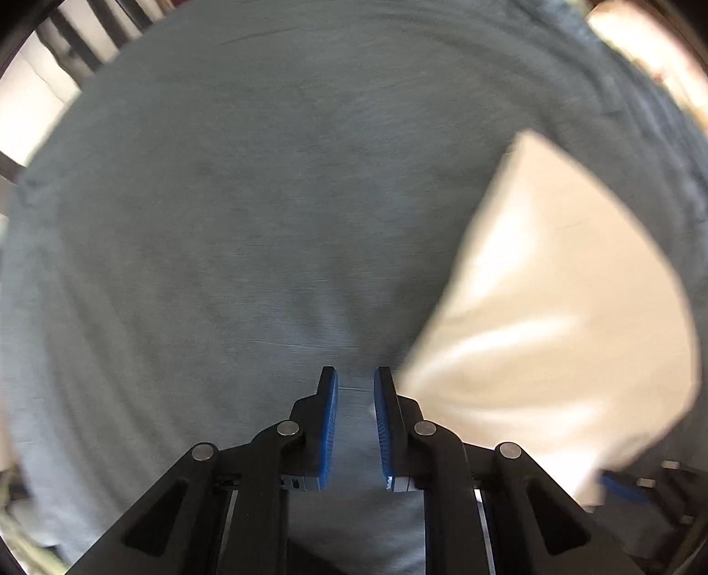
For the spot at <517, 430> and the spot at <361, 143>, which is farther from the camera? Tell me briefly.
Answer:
The spot at <361, 143> is further.
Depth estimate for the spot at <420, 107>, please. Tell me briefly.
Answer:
Its depth is about 18.2 cm.
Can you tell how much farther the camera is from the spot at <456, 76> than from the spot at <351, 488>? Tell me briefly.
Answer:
Something like 6.3 cm.
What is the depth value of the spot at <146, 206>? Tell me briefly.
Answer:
Roughly 18.7 cm from the viewpoint.
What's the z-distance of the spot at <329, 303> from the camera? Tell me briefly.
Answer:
About 15.2 cm.
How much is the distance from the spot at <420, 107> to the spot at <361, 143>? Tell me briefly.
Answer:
roughly 6.1 cm
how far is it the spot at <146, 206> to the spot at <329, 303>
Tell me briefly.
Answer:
About 18.7 cm apart.
